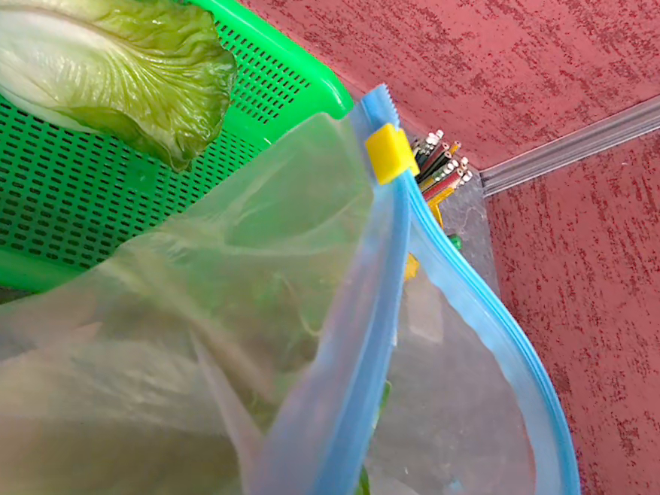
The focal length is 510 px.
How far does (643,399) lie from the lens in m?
0.76

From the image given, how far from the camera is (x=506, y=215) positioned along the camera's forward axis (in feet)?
3.14

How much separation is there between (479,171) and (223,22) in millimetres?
667

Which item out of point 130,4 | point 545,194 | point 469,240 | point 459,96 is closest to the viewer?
point 130,4

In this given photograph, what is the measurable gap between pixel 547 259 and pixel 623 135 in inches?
8.49

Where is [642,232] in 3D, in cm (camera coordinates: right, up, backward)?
(45.6, 2.6, -79.8)

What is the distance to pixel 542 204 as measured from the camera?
914mm

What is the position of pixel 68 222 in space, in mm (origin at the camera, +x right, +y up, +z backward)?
(-194, 18, -359)

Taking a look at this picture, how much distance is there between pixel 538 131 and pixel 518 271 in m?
0.23

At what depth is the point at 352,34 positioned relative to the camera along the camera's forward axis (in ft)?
2.10

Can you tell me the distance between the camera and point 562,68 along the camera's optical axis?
0.72 m

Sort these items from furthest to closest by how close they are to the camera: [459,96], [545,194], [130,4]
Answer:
[545,194]
[459,96]
[130,4]

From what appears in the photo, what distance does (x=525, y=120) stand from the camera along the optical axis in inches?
32.60

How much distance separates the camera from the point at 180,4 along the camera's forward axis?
391mm

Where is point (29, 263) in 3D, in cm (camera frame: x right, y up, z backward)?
(-15.6, -0.7, -25.2)

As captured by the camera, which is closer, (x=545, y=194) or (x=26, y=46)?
(x=26, y=46)

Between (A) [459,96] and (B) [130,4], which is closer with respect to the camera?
(B) [130,4]

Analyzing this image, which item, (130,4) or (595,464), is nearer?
(130,4)

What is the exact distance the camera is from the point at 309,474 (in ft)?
0.27

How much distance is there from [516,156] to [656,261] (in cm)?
26.3

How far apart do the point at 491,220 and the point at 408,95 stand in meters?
0.33

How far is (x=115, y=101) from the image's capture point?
1.087 ft

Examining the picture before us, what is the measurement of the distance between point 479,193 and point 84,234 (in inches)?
26.97
